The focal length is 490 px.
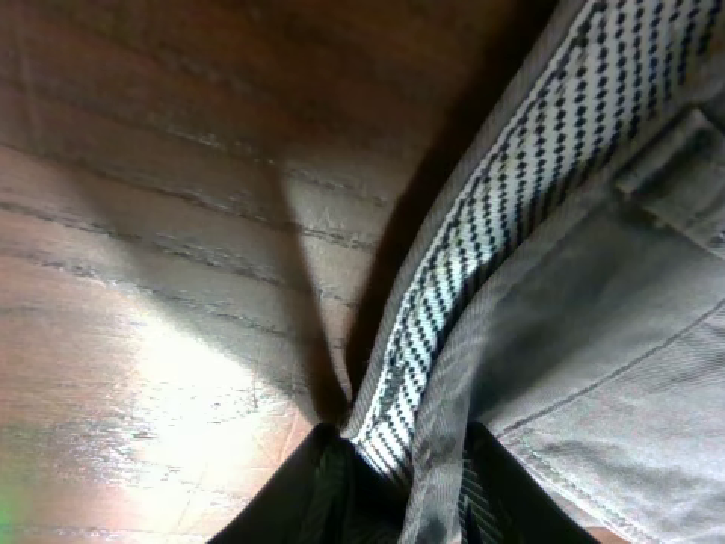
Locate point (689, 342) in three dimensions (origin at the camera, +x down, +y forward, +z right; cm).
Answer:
(1.4, 9.2, 6.5)

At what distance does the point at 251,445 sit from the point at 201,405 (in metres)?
0.018

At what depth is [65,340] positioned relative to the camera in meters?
0.070

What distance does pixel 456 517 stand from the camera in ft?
0.312

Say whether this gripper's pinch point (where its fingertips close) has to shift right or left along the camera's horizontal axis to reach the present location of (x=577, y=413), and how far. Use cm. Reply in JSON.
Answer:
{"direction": "right", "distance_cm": 4.0}

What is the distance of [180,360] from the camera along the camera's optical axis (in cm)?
7.7

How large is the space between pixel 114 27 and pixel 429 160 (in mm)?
33

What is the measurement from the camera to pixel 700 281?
0.079 m

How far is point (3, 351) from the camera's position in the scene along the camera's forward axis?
69 millimetres

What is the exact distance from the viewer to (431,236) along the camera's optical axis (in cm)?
6.3

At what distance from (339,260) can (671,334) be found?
0.068 meters

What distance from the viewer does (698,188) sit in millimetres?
67

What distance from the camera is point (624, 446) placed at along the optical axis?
0.115 metres

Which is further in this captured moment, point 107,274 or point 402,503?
point 402,503

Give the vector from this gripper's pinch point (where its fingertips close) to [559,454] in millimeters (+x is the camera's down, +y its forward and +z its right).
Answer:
(9, 16, 40)

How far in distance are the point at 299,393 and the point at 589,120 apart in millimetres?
64

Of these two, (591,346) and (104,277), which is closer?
(104,277)

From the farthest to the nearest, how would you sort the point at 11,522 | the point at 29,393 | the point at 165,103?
the point at 11,522, the point at 29,393, the point at 165,103

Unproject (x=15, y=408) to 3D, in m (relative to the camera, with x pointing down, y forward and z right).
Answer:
(0.021, 0.079, -0.053)

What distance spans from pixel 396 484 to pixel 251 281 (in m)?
0.049

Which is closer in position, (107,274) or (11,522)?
(107,274)

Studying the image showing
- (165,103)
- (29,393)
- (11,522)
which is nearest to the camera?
(165,103)

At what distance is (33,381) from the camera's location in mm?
75

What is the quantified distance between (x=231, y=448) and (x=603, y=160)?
0.083 m

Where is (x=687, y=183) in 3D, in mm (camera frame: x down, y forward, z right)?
(-13, 66, 46)

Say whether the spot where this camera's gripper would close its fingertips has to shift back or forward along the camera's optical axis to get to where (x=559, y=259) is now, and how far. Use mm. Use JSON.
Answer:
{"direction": "back", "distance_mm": 22}

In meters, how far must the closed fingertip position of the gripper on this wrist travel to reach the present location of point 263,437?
0.026
